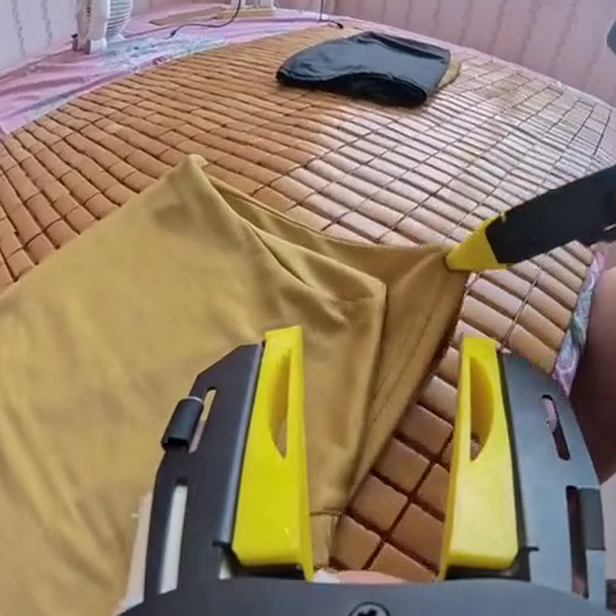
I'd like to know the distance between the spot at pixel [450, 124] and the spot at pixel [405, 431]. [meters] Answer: roughly 0.550 meters
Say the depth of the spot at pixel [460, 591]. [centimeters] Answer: roughly 4.4 centimeters
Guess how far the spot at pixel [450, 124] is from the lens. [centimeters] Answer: roughly 57.0 centimeters
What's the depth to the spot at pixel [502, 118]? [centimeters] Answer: roughly 61.7 centimeters
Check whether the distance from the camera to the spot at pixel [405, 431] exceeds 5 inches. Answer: yep
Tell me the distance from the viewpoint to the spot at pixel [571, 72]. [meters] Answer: roughly 1.286 meters
